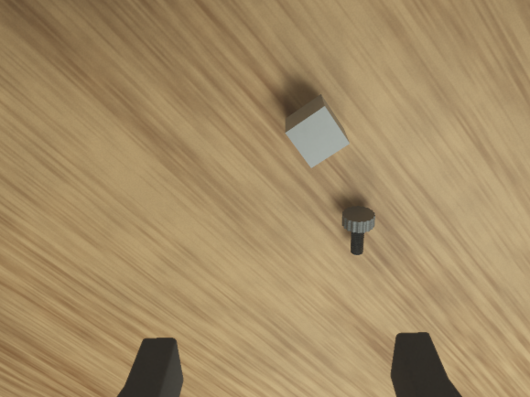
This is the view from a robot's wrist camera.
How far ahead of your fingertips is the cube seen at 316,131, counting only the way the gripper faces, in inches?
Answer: About 4.1 inches, forward only.
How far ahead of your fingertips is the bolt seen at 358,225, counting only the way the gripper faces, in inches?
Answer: About 4.3 inches, forward only.
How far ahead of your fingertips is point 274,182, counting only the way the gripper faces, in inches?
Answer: About 5.1 inches, forward only.
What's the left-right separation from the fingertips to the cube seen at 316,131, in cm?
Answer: Something like 1.6 centimeters right.
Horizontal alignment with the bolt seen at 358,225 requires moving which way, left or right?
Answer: That's right.
